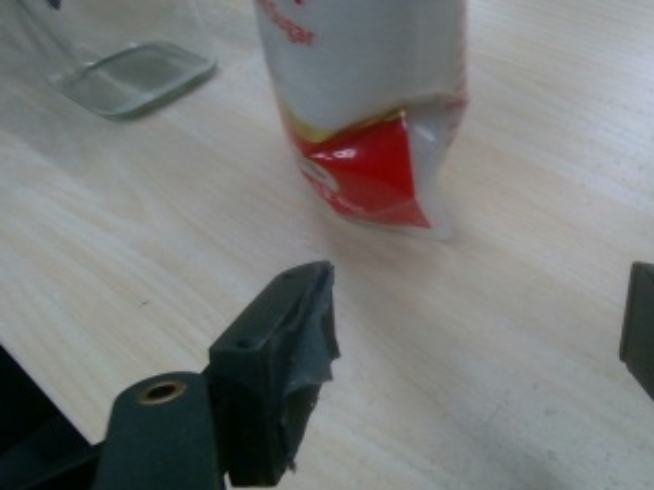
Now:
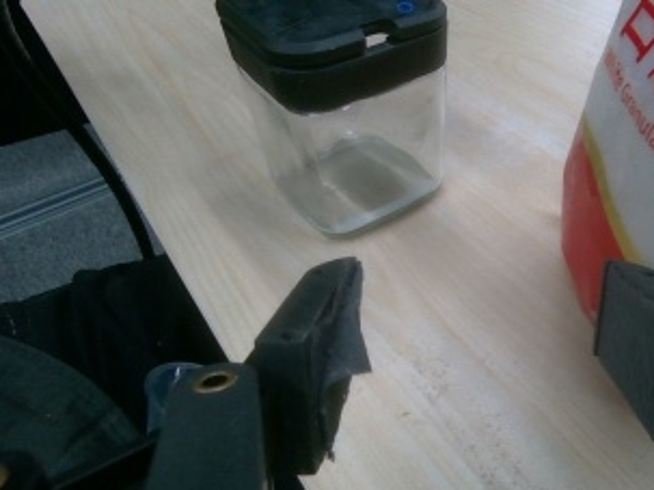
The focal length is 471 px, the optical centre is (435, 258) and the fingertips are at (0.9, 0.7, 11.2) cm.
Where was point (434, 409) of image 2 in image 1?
[174, 294]
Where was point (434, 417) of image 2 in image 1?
[173, 300]
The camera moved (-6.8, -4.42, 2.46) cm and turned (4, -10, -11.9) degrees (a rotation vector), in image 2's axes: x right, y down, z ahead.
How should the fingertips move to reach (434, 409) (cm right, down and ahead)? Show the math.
In image 1: (174, 294)
Lens distortion: small
Corrected for the turn = (174, 294) rotated by (-4, 10, 11.9) degrees = (267, 280)
Disparity in x = 267 - 434 = -167 px
Pixels from centre = 267 - 435 = -168 px
Depth = (focal length * move right - pixels from centre * move ahead) / disparity = (471 * (-6.8) - (-168) * 2.46) / (-167) = (-3202.8 - (-413.28)) / (-167) = -2789.52 / (-167) = 16.7 cm
Right of the camera = (x - centre x) * depth / focal length = (434 - 435) * 16.7 / 471 = 0.0 cm
Down from the camera = (y - centre y) * depth / focal length = (409 - 258) * 16.7 / 471 = 5.4 cm
From the fingertips = (right, down, depth) - fingertips = (0.0, 5.4, 16.7) - (0.9, 0.7, 11.2) = (-0.9, 4.7, 5.5) cm
Would the fingertips close on that exact spot? no
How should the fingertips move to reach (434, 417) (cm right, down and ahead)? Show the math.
In image 1: (173, 300)
Lens distortion: small
Corrected for the turn = (173, 300) rotated by (-4, 10, 11.9) degrees = (265, 286)
Disparity in x = 265 - 434 = -169 px
Pixels from centre = 265 - 435 = -170 px
Depth = (focal length * move right - pixels from centre * move ahead) / disparity = (471 * (-6.8) - (-170) * 2.46) / (-169) = (-3202.8 - (-418.2)) / (-169) = -2784.6 / (-169) = 16.5 cm
Right of the camera = (x - centre x) * depth / focal length = (434 - 435) * 16.5 / 471 = 0.0 cm
Down from the camera = (y - centre y) * depth / focal length = (417 - 258) * 16.5 / 471 = 5.6 cm
From the fingertips = (right, down, depth) - fingertips = (0.0, 5.6, 16.5) - (0.9, 0.7, 11.2) = (-0.9, 4.9, 5.3) cm
Would the fingertips close on that exact spot? no
